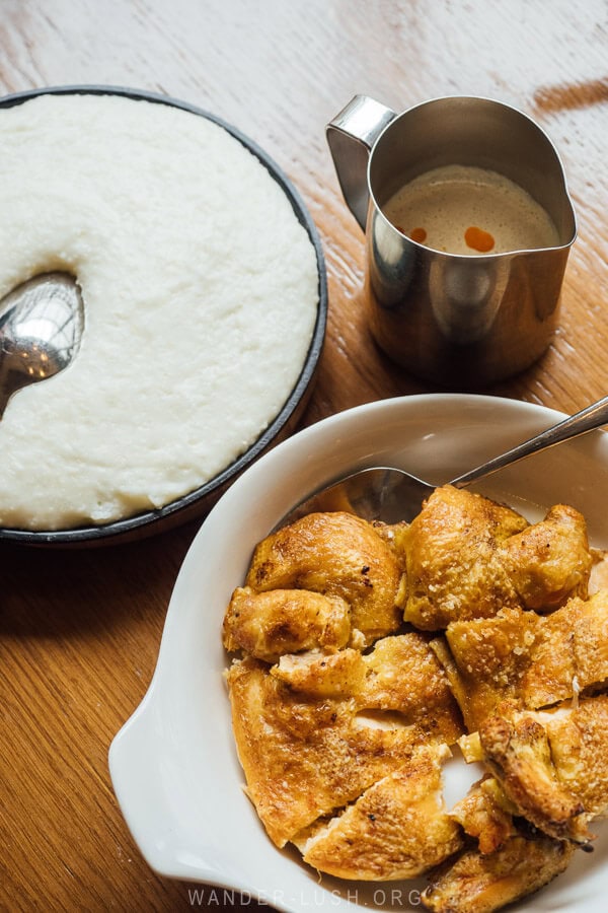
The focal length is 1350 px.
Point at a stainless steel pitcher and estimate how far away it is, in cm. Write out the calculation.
Pixel: (445, 286)
Opposite edges: (416, 106), (491, 381)
Size in the image = √((491 - 416)² + (381 - 106)²) = 285 px
True size ≈ 10.9 cm
Depth = focal length × true size / size in the image = 1350 × 10.9 / 285 = 51.6 cm
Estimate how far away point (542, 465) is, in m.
0.516
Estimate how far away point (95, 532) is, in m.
0.508
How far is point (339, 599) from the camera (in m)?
0.486
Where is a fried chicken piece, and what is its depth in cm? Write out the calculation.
Pixel: (305, 749)
Opposite edges: (232, 712), (372, 783)
Size in the image = √((372 - 232)² + (783 - 712)²) = 157 px
True size ≈ 5.5 cm
Depth = focal length × true size / size in the image = 1350 × 5.5 / 157 = 47.3 cm
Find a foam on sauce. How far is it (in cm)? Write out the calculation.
Pixel: (470, 212)
Opposite edges: (389, 200), (555, 228)
Size in the image = √((555 - 389)² + (228 - 200)²) = 168 px
True size ≈ 6.7 cm
Depth = focal length × true size / size in the image = 1350 × 6.7 / 168 = 53.8 cm
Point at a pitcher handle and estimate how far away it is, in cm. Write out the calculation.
Pixel: (356, 148)
Opposite edges: (361, 95), (363, 229)
Size in the image = √((363 - 361)² + (229 - 95)²) = 134 px
True size ≈ 5.1 cm
Depth = focal length × true size / size in the image = 1350 × 5.1 / 134 = 51.4 cm
